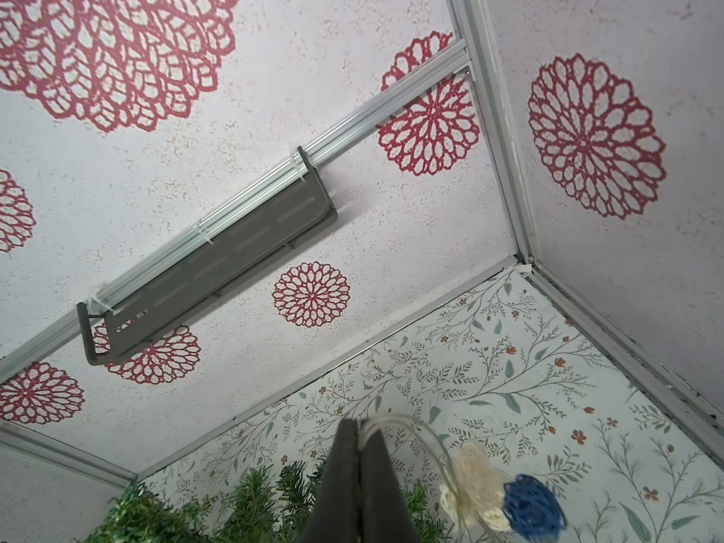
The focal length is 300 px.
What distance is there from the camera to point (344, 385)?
27.03 inches

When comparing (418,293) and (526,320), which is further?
(418,293)

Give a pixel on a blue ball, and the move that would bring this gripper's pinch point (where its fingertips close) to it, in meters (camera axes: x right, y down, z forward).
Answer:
(533, 512), offset (0.215, 0.233, 0.291)

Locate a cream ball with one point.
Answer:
(474, 489)

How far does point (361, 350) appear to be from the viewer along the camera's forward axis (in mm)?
728

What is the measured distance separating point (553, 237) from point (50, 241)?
0.90 meters

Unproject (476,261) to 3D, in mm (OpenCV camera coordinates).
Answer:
(269, -23, 715)

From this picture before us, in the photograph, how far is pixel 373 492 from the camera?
0.07 metres

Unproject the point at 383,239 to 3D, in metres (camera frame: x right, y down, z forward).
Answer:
(0.044, -0.064, 0.639)

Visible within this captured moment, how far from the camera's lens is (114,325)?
0.56 meters

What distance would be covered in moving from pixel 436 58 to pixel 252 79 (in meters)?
0.28

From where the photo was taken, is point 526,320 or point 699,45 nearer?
point 699,45

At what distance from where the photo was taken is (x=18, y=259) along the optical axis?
51.5cm

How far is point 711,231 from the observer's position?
28.9 cm

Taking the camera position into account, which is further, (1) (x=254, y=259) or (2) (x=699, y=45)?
(1) (x=254, y=259)

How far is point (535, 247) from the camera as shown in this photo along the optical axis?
2.188ft

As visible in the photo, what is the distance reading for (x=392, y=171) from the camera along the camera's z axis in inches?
22.36

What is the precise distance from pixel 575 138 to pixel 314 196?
0.37 metres

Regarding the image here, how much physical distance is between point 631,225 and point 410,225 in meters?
0.35
